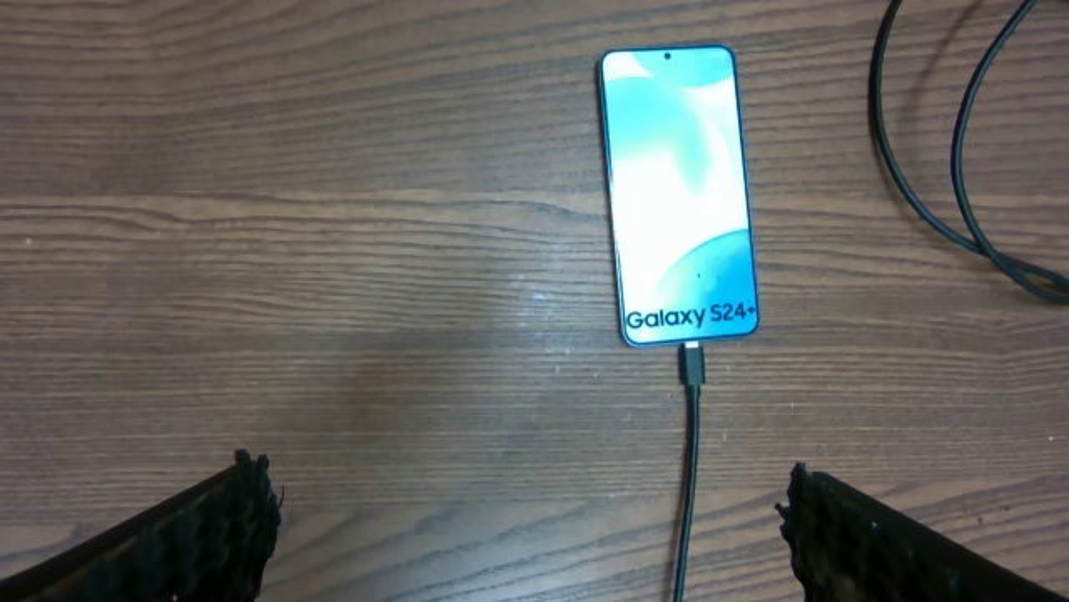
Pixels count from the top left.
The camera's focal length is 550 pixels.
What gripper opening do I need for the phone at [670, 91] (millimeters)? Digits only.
75
